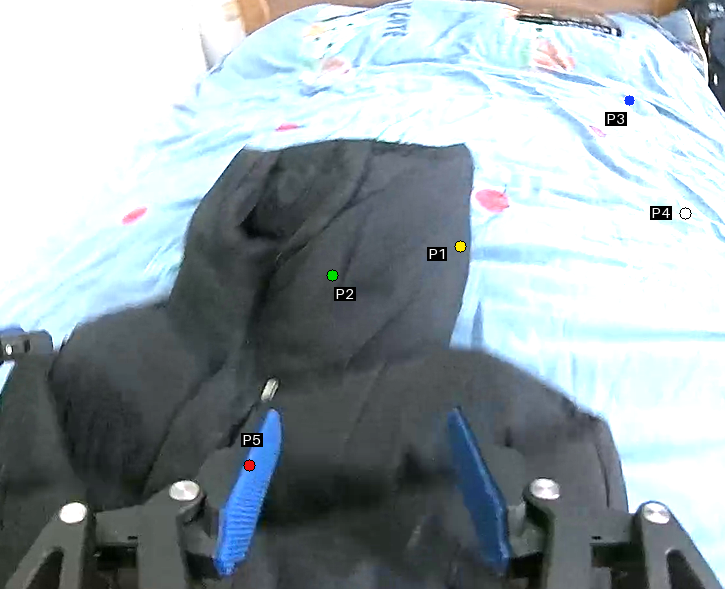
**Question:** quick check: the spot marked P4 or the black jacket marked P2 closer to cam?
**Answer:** The black jacket marked P2

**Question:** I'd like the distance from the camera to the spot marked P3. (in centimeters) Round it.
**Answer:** Approx. 60 cm

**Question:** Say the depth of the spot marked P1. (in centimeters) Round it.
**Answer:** Approx. 30 cm

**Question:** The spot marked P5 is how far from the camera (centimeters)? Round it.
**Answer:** Approx. 9 cm

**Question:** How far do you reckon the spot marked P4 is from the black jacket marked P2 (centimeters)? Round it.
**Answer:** Approx. 45 cm

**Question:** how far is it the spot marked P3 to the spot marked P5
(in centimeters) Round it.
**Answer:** Approx. 88 cm

